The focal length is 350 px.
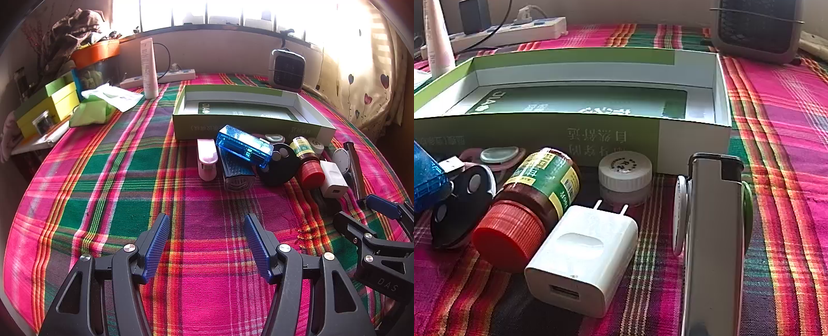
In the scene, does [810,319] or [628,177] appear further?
[628,177]

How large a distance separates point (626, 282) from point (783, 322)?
6.7cm

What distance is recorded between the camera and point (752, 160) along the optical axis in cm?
21.6

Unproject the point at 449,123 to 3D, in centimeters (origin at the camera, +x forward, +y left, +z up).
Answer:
(20.7, 10.8, 3.3)

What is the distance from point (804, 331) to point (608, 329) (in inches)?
3.09

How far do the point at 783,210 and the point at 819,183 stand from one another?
0.156 ft

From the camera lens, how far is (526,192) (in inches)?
5.66

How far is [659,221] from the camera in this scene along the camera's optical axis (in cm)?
16.9

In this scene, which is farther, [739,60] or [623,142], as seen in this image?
[739,60]

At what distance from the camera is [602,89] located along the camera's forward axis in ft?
1.022

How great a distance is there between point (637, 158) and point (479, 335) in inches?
4.49

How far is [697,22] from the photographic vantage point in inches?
24.09

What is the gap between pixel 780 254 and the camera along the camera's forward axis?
0.490 feet

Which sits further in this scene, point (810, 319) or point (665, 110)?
point (665, 110)

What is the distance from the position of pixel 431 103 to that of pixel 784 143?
0.289 metres

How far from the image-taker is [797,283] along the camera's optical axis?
0.436 feet

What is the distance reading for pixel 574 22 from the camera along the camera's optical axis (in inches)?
26.37

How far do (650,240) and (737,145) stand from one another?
110mm

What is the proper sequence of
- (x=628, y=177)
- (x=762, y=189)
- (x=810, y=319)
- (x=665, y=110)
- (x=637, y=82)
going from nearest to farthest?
(x=810, y=319) < (x=628, y=177) < (x=762, y=189) < (x=665, y=110) < (x=637, y=82)

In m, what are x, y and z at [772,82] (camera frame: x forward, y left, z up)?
(0.357, -0.162, 0.102)

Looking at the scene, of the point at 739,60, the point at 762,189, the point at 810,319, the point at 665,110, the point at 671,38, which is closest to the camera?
the point at 810,319

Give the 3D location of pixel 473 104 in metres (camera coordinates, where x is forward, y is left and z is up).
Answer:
(0.308, 0.136, 0.065)

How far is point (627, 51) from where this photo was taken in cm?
31.0
